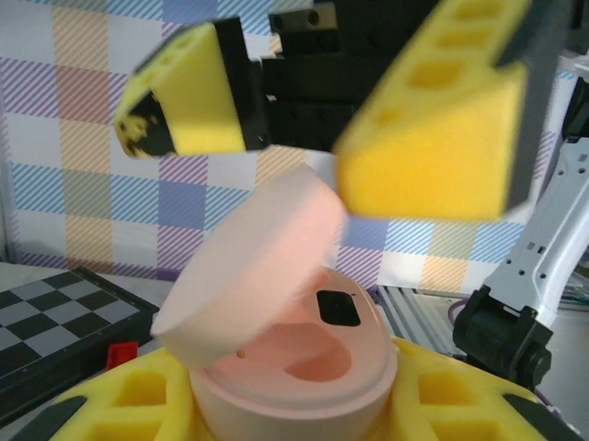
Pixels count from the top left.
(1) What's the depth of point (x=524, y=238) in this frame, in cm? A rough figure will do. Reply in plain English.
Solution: The camera sees point (x=524, y=238) at a depth of 38 cm.
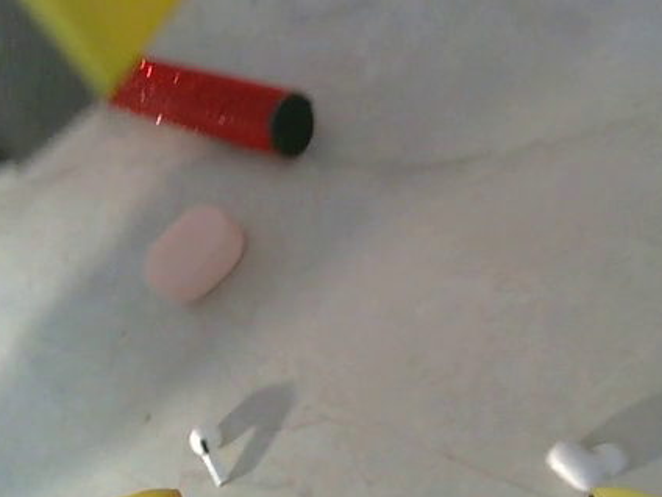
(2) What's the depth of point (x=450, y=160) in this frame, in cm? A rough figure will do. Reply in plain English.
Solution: The camera sees point (x=450, y=160) at a depth of 33 cm.
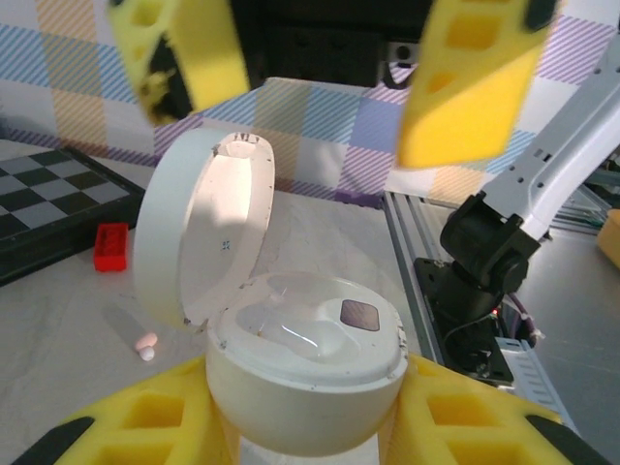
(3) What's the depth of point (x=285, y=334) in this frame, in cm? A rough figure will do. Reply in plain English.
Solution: The camera sees point (x=285, y=334) at a depth of 7 cm.
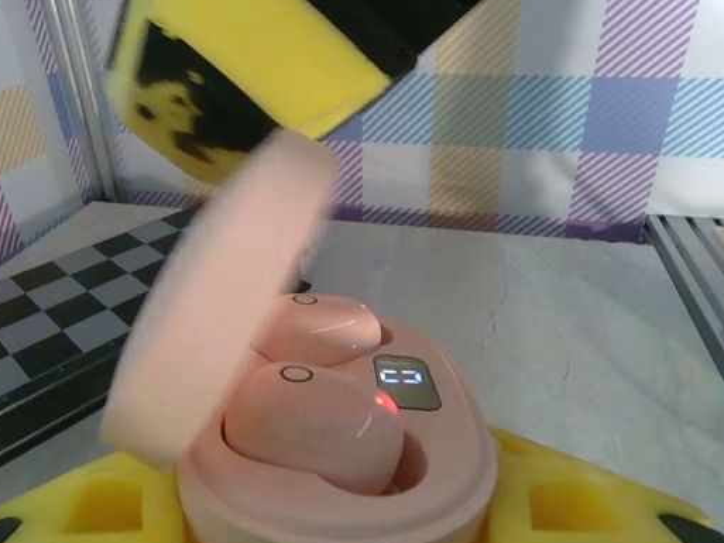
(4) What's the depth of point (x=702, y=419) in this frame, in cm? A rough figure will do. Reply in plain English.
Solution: The camera sees point (x=702, y=419) at a depth of 41 cm.
